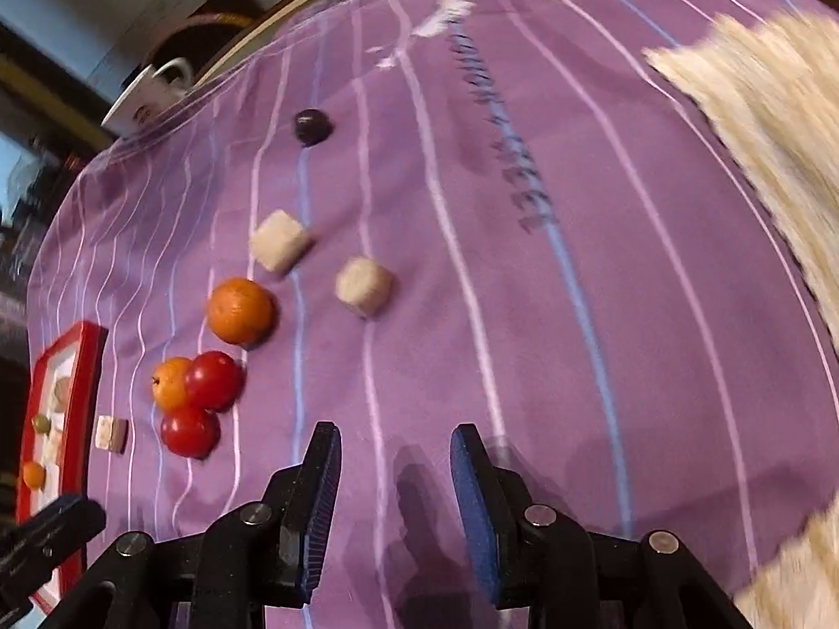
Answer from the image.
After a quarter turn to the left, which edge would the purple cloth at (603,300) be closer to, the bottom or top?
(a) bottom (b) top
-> b
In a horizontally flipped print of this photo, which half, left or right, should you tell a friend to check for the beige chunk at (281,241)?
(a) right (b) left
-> a
